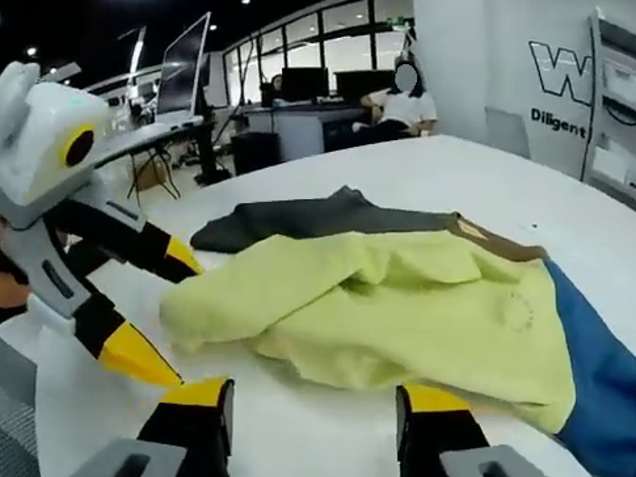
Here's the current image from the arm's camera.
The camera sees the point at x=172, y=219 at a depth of 37.8 cm.
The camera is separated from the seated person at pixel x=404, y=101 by 188.5 cm.
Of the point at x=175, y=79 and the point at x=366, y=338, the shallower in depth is the point at x=366, y=338.
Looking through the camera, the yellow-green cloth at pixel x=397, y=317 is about 18.7 cm away.
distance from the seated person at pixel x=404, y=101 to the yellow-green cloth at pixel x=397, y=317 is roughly 212.7 cm
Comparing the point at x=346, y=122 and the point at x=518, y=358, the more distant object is the point at x=346, y=122.
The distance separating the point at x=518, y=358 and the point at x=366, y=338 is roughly 11.8 cm.
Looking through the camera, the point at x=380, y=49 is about 291.6 cm away.
